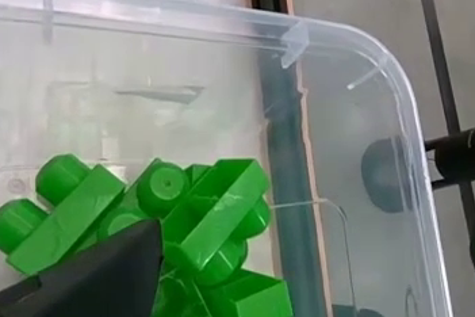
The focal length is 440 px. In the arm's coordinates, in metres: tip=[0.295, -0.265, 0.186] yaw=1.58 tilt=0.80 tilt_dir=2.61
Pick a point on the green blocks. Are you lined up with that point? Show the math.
Green blocks: pixel (180, 264)
Going straight down, the gripper lands at: (181, 273)
Gap right in the image ≈ 0.000 m
Gap up in the image ≈ 0.004 m
Image right, in the arm's axes = (cos(yaw), sin(yaw)) = (cos(1.58), sin(1.58)) = (-0.009, 1.000)
Image up, in the arm's axes = (-sin(yaw), cos(yaw)) = (-1.000, -0.009)
Move = gap right * image right + gap up * image up = 0.000 * (-0.009, 1.000) + 0.004 * (-1.000, -0.009) = (-0.004, 0.000) m
Target = tip + move = (0.295, -0.265) + (-0.004, 0.000) = (0.291, -0.265) m
Distance to move = sqrt((-0.004)^2 + 0.000^2) = 0.004 m
Lined up (within 0.02 m)? 0.004 < 0.02, so yes
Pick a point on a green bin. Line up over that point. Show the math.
Green bin: pixel (409, 128)
Going straight down, the gripper lands at: (181, 273)
Gap right in the image ≈ 0.070 m
Gap up in the image ≈ 0.057 m
Image right, in the arm's axes = (cos(yaw), sin(yaw)) = (cos(1.58), sin(1.58)) = (-0.009, 1.000)
Image up, in the arm's axes = (-sin(yaw), cos(yaw)) = (-1.000, -0.009)
Move = gap right * image right + gap up * image up = 0.070 * (-0.009, 1.000) + 0.057 * (-1.000, -0.009) = (-0.058, 0.069) m
Target = tip + move = (0.295, -0.265) + (-0.058, 0.069) = (0.237, -0.196) m
Distance to move = sqrt((-0.058)^2 + 0.069^2) = 0.090 m
Lined up already (within 0.02 m)? 0.090 >= 0.02, so no
